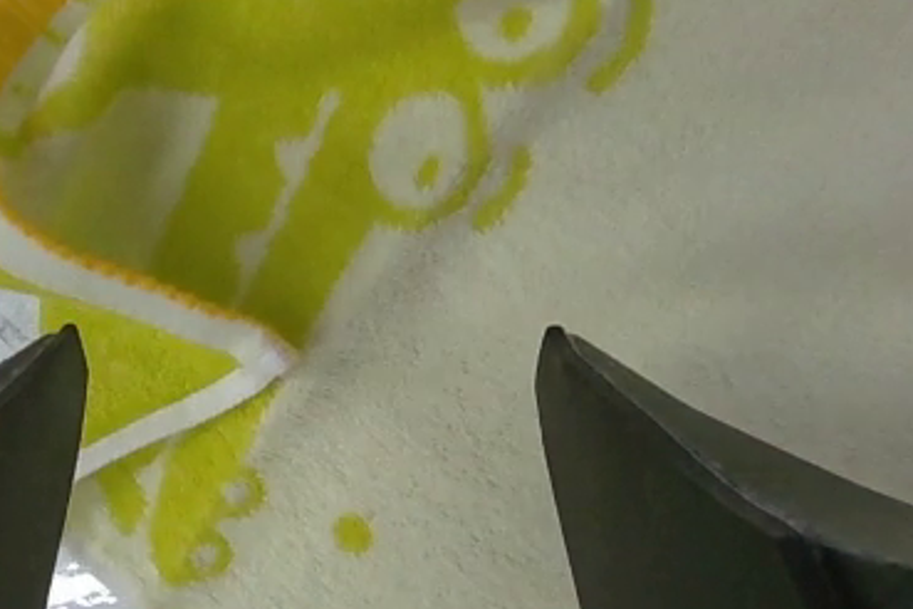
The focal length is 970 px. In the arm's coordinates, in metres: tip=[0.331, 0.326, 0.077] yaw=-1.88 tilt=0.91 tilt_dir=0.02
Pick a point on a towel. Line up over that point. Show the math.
Towel: pixel (436, 38)
Where the gripper would land: (425, 321)
Offset right in the image ~ 0.005 m
Offset up in the image ~ 0.060 m
Image right, in the arm's axes = (cos(yaw), sin(yaw)) = (cos(-1.88), sin(-1.88)) = (-0.304, -0.953)
Image up, in the arm's axes = (-sin(yaw), cos(yaw)) = (0.953, -0.304)
Move = offset right * image right + offset up * image up = 0.005 * (-0.304, -0.953) + 0.060 * (0.953, -0.304) = (0.056, -0.023) m
Goal = tip + move = (0.331, 0.326) + (0.056, -0.023) = (0.387, 0.303) m
Length of the move = sqrt(0.056**2 + (-0.023)**2) = 0.061 m
Lined up before the move (within 0.02 m)? 0.061 >= 0.02, so no
